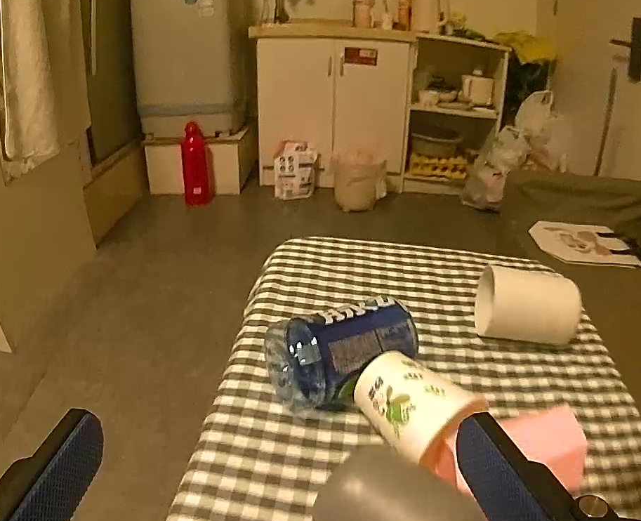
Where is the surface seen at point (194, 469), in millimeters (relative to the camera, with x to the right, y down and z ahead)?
(-86, 145, 266)

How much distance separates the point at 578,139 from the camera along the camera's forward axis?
1687mm

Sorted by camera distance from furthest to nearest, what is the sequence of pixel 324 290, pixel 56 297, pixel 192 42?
pixel 192 42 > pixel 56 297 > pixel 324 290

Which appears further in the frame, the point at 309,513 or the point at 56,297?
the point at 56,297

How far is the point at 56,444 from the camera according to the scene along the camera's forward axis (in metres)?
0.08

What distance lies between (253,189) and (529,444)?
76.93 inches

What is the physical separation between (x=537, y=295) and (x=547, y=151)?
5.915ft

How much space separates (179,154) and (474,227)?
4.524 feet

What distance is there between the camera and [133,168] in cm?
183.9

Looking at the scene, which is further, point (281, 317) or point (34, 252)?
point (34, 252)

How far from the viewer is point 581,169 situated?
166.9 cm

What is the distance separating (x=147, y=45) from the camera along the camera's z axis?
165.1cm

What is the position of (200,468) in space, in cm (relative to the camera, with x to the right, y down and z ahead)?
(-8.1, 14.4, 26.6)

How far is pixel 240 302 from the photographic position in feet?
4.18

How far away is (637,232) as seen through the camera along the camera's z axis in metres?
1.08

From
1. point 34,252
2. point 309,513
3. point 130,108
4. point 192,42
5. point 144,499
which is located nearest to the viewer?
point 309,513

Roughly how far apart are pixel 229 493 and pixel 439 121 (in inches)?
83.69

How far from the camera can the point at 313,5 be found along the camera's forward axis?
6.538ft

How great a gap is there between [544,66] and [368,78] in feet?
3.12

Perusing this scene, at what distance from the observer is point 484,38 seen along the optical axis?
184.6 centimetres

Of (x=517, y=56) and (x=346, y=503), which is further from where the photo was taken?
(x=517, y=56)

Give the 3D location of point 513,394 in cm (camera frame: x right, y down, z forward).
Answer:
(17.3, 11.4, 34.2)

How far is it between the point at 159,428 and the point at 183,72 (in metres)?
1.51
